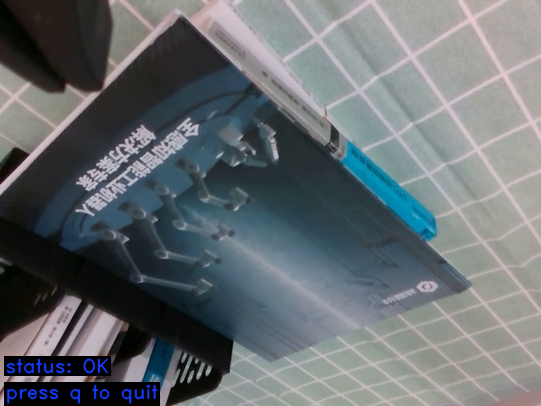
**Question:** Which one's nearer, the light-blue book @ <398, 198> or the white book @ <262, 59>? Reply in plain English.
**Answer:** Looking at the light-blue book @ <398, 198> and the white book @ <262, 59>, what sits nearer the lens is the white book.

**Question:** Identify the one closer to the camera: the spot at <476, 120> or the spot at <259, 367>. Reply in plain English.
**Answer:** Of the spot at <476, 120> and the spot at <259, 367>, the camera is closer to the spot at <476, 120>.

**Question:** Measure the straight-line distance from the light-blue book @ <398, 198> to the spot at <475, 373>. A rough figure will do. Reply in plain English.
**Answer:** The distance separating the light-blue book @ <398, 198> and the spot at <475, 373> is roughly 36 cm.

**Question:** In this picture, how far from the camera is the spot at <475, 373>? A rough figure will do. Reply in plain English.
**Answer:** Seen from the camera, the spot at <475, 373> lies at a depth of 66 cm.

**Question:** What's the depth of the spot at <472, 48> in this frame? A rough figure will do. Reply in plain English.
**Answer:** Seen from the camera, the spot at <472, 48> lies at a depth of 37 cm.

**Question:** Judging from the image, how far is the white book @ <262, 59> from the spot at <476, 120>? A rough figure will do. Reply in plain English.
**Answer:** The distance separating the white book @ <262, 59> and the spot at <476, 120> is roughly 18 cm.

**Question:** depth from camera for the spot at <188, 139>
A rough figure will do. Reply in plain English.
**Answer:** The distance between the lens and the spot at <188, 139> is 35 cm.

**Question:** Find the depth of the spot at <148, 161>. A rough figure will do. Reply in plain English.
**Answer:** In this image, the depth of the spot at <148, 161> is roughly 37 cm.

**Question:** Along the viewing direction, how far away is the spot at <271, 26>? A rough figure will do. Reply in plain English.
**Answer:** In camera coordinates, the spot at <271, 26> has a depth of 36 cm.

